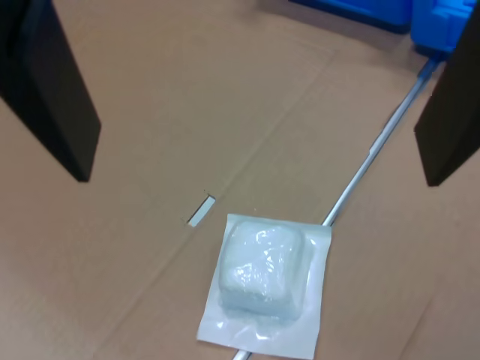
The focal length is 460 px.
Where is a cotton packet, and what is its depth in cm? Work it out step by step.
Location: (264, 301)
Endpoints: (212, 279), (321, 293)
Size in the image = √((321 − 212)² + (293 − 279)²) = 110 px
True size ≈ 7.2 cm
Distance from the camera = focal length × true size / size in the image = 460 × 7.2 / 110 = 30.1 cm
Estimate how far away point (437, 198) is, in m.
0.318
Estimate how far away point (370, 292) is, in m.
0.290
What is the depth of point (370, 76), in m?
0.387
